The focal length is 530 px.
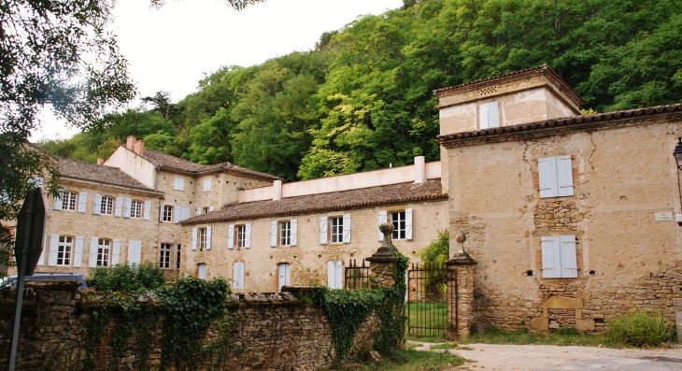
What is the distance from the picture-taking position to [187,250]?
107ft

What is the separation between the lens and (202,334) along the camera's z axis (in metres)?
7.12

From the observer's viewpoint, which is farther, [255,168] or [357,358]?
[255,168]

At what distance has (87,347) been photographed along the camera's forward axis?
593 cm

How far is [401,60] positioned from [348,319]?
3241 centimetres

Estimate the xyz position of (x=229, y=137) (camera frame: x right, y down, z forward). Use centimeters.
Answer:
(-998, -426, 4766)

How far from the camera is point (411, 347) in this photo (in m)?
11.8

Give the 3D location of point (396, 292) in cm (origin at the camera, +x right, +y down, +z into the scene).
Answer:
(119, 231, 1145)

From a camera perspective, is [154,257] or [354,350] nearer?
[354,350]

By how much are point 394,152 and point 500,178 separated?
793 inches

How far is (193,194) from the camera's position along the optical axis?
1435 inches

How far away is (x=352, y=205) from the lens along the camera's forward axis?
2494 cm

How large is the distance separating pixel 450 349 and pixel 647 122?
8001mm

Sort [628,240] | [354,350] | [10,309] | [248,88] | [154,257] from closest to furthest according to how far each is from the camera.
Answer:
[10,309] → [354,350] → [628,240] → [154,257] → [248,88]

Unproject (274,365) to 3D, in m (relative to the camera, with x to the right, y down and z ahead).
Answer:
(-1.03, 2.77, 8.20)

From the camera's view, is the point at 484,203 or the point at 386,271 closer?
the point at 386,271

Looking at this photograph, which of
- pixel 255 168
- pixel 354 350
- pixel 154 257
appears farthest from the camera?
pixel 255 168

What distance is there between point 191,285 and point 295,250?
20142mm

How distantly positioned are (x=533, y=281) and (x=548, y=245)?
3.58 feet

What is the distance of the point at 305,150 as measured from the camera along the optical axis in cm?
4200

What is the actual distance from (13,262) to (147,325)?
1697 millimetres

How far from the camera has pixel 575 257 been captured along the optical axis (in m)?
14.4

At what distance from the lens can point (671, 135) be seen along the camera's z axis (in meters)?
13.7
